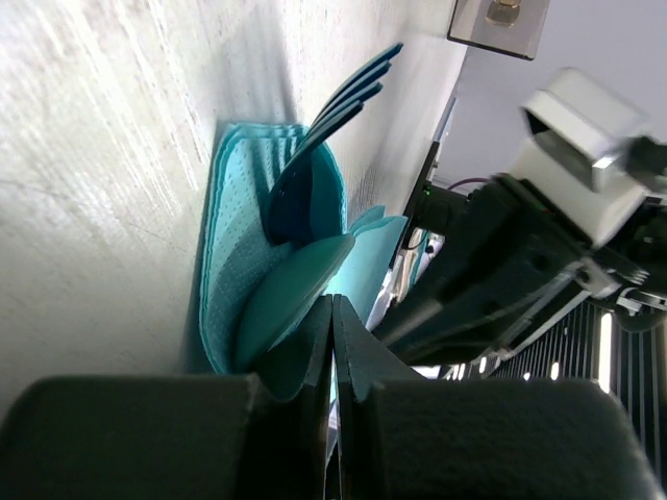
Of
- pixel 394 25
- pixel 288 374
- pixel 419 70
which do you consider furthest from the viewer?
pixel 419 70

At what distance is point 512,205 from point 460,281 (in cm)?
4.8

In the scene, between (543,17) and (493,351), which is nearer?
(493,351)

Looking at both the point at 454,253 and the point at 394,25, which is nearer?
the point at 394,25

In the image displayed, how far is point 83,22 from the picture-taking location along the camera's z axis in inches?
1.83

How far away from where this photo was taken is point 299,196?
122 millimetres

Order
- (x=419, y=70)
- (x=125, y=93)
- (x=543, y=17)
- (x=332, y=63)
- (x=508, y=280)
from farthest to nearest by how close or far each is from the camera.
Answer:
1. (x=543, y=17)
2. (x=419, y=70)
3. (x=508, y=280)
4. (x=332, y=63)
5. (x=125, y=93)

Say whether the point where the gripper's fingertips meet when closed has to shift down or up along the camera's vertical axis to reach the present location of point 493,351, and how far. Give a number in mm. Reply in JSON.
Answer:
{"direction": "down", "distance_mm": 37}

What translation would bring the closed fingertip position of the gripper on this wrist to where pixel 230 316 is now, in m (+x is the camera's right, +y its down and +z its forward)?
(-0.023, -0.001, -0.034)

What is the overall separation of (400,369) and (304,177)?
0.061 metres

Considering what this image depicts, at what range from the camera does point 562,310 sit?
0.206 metres

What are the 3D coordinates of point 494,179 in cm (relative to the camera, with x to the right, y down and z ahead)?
(9.5, -4.3, 22.1)

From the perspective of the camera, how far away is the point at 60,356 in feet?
0.199

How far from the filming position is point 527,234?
0.679ft

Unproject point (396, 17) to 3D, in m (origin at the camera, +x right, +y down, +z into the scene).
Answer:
(0.031, -0.096, 0.162)

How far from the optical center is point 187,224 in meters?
0.081

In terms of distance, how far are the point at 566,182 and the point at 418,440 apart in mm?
212

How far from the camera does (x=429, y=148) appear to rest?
1.949 ft

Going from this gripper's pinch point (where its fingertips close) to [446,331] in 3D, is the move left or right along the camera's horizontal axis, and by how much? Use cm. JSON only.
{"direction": "right", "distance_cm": 7.0}

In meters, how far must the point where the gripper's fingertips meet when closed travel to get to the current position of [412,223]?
0.407

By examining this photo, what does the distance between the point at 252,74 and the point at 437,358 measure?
20.2cm

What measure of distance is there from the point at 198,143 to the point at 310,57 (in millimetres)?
44

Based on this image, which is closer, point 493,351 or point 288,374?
point 288,374

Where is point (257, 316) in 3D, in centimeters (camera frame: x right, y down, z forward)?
(-1.7, 1.6, 11.9)

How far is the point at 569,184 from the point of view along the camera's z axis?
20.1cm

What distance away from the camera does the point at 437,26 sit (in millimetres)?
262
